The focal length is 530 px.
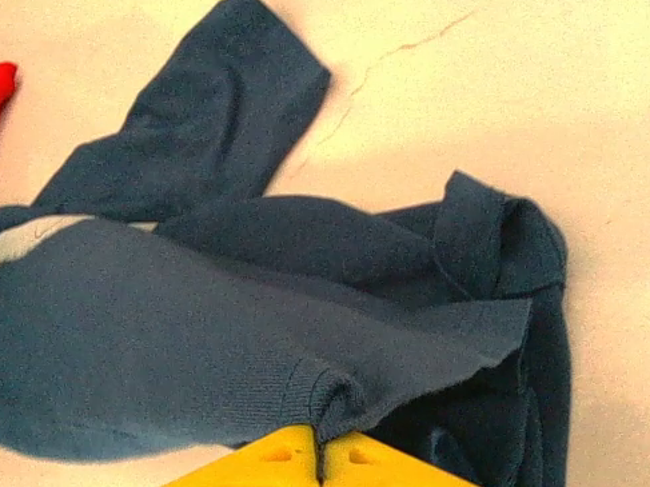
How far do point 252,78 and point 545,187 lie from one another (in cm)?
21.6

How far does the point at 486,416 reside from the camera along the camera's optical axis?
23.7 centimetres

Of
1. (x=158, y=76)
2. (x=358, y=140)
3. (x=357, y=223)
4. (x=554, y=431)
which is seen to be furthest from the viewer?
(x=158, y=76)

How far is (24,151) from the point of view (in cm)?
50.3

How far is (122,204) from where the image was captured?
39.4cm

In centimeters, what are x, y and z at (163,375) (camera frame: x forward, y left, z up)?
(17.6, 5.5, -4.5)

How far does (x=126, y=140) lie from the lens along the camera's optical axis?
0.41m

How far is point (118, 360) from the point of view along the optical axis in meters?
0.20

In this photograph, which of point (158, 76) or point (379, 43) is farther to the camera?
point (158, 76)

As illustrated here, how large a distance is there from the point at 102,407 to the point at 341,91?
0.797 feet

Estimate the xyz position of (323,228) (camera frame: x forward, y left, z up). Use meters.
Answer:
(0.297, 0.001, 0.008)

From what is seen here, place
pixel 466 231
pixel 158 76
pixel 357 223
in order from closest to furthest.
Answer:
pixel 466 231 < pixel 357 223 < pixel 158 76

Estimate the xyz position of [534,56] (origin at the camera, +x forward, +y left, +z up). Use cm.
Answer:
(29.5, -11.6, 10.3)

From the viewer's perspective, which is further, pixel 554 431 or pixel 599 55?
pixel 599 55

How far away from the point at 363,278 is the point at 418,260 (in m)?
0.03

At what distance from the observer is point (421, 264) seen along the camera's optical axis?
0.887ft

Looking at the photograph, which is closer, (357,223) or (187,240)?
(357,223)

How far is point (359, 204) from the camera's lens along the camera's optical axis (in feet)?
1.04

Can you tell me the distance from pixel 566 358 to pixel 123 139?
1.127 ft

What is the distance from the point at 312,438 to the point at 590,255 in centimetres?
21.3

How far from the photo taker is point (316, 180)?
0.34 meters

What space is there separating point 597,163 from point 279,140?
19.1 cm

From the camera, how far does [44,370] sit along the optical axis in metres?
0.22
